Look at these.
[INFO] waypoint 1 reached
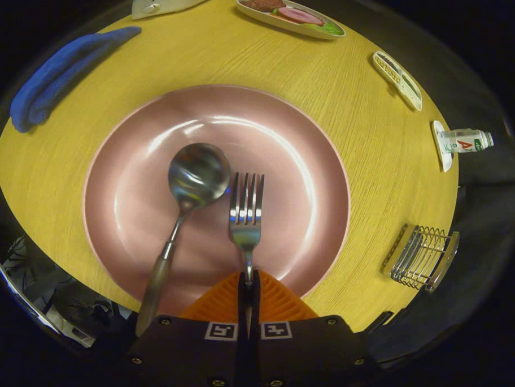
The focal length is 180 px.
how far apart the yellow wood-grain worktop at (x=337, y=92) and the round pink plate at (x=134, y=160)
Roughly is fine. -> Going straight from the yellow wood-grain worktop at (x=337, y=92) to the round pink plate at (x=134, y=160) covers 0.22 m.
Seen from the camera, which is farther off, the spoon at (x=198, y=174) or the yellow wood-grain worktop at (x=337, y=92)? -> Between the spoon at (x=198, y=174) and the yellow wood-grain worktop at (x=337, y=92), the one lying at greater depth is the yellow wood-grain worktop.
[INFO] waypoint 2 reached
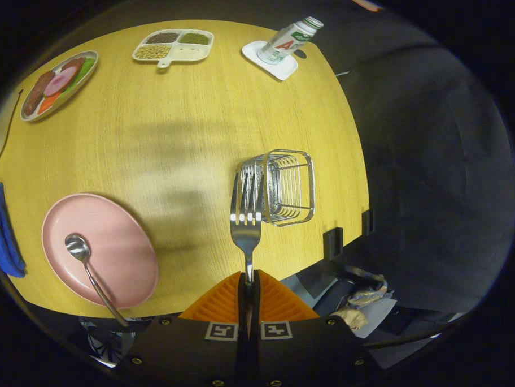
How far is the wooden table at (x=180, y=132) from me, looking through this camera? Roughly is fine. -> The distance from the camera to the wooden table at (x=180, y=132) is 0.26 m.
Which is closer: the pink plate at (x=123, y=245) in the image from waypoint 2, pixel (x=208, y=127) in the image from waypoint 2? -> Looking at the pink plate at (x=123, y=245) in the image from waypoint 2 and pixel (x=208, y=127) in the image from waypoint 2, the camera sits closer to the pink plate at (x=123, y=245) in the image from waypoint 2.
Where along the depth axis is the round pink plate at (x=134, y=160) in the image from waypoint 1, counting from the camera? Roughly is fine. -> The round pink plate at (x=134, y=160) in the image from waypoint 1 appears at a camera distance of 0.11 m.
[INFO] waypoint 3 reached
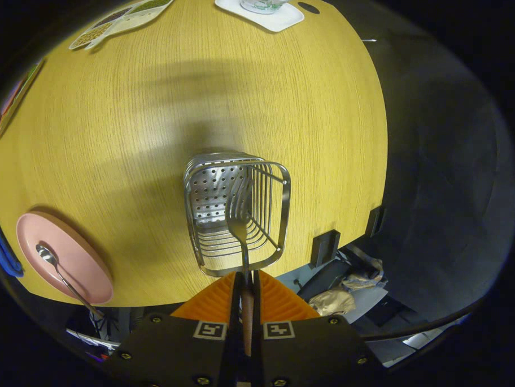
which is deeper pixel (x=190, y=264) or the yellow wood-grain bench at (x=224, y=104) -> In terms of distance to the camera, between pixel (x=190, y=264) and the yellow wood-grain bench at (x=224, y=104) the larger belongs to pixel (x=190, y=264).
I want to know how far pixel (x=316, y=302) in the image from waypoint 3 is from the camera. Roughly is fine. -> From where the picture was taken, pixel (x=316, y=302) in the image from waypoint 3 is about 0.98 m away.
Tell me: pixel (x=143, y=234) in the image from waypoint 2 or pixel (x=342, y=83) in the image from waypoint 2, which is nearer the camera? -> Between pixel (x=143, y=234) in the image from waypoint 2 and pixel (x=342, y=83) in the image from waypoint 2, the one more in the foreground is pixel (x=143, y=234) in the image from waypoint 2.
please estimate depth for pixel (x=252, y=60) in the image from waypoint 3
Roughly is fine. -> The distance between the lens and pixel (x=252, y=60) in the image from waypoint 3 is 0.19 m.
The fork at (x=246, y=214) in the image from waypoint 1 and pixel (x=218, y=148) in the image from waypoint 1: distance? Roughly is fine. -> The actual distance between the fork at (x=246, y=214) in the image from waypoint 1 and pixel (x=218, y=148) in the image from waypoint 1 is close to 0.06 m.
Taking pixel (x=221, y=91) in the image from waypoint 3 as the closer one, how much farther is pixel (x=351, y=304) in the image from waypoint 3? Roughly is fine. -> Taking pixel (x=221, y=91) in the image from waypoint 3 as the reference, pixel (x=351, y=304) in the image from waypoint 3 is farther away by 0.69 m.
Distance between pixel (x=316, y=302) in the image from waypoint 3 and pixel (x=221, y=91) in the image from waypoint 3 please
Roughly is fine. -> The distance separating pixel (x=316, y=302) in the image from waypoint 3 and pixel (x=221, y=91) in the image from waypoint 3 is roughly 1.35 m.
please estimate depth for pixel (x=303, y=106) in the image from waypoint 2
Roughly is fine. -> The estimated depth of pixel (x=303, y=106) in the image from waypoint 2 from the camera is 0.38 m.
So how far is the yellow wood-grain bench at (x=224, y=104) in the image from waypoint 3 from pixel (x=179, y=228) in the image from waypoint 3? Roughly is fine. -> Measured point to point, the yellow wood-grain bench at (x=224, y=104) in the image from waypoint 3 and pixel (x=179, y=228) in the image from waypoint 3 are 0.19 m apart.
